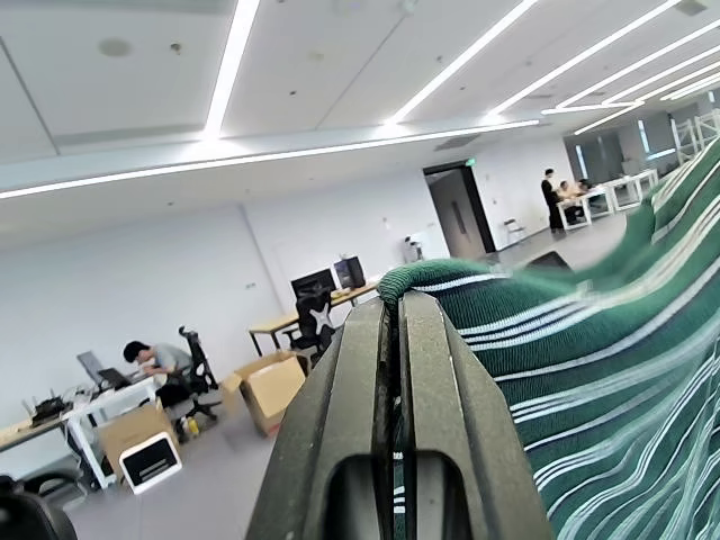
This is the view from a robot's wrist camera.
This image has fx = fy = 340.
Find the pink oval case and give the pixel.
I don't see the pink oval case anywhere in the frame.
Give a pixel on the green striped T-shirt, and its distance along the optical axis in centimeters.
(563, 371), 11.6cm
